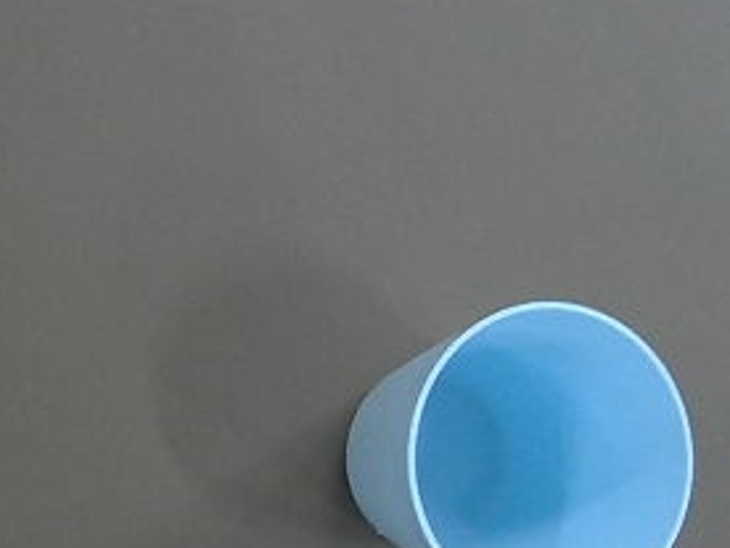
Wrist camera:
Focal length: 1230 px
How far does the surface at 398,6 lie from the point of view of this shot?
The surface at 398,6 sits about 15.1 inches away.
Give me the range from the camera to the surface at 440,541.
Estimated at 13.7 inches.
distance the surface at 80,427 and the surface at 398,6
I get 6.3 inches.
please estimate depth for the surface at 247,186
Roughly 14.1 inches.
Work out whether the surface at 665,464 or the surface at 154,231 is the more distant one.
It would be the surface at 154,231.
